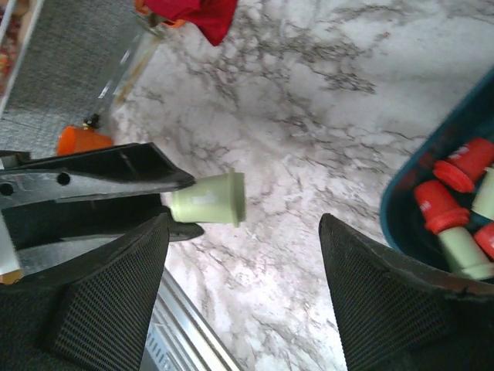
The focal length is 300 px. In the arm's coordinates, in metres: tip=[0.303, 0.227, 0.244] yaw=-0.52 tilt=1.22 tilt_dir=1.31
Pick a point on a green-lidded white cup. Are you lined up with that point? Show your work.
Green-lidded white cup: pixel (214, 200)
Where the gripper would land, going straight down: (366, 248)
Offset right in the picture ~ -0.019 m
Offset up in the picture ~ 0.015 m
Picture right, in the arm's axes = (cos(yaw), sin(yaw)) = (cos(-0.52), sin(-0.52)) = (0.868, -0.497)
Picture up, in the arm's axes = (-sin(yaw), cos(yaw)) = (0.497, 0.868)
Move = offset right * picture right + offset up * picture up = -0.019 * (0.868, -0.497) + 0.015 * (0.497, 0.868) = (-0.009, 0.022) m
Goal = tip + move = (0.303, 0.227) + (-0.009, 0.022) = (0.294, 0.249) m
Distance to move = sqrt((-0.009)**2 + 0.022**2) = 0.024 m
Lined up (within 0.02 m)? 0.024 >= 0.02, so no
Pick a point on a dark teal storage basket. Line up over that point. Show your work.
Dark teal storage basket: pixel (471, 120)
Where the gripper would land, going straight down: (366, 248)
Offset right in the picture ~ 0.110 m
Offset up in the picture ~ 0.102 m
Picture right, in the arm's axes = (cos(yaw), sin(yaw)) = (cos(-0.52), sin(-0.52)) = (0.868, -0.497)
Picture up, in the arm's axes = (-sin(yaw), cos(yaw)) = (0.497, 0.868)
Move = offset right * picture right + offset up * picture up = 0.110 * (0.868, -0.497) + 0.102 * (0.497, 0.868) = (0.146, 0.034) m
Goal = tip + move = (0.303, 0.227) + (0.146, 0.034) = (0.449, 0.261) m
Distance to move = sqrt(0.146**2 + 0.034**2) = 0.150 m
Lined up before the move (within 0.02 m)? 0.150 >= 0.02, so no
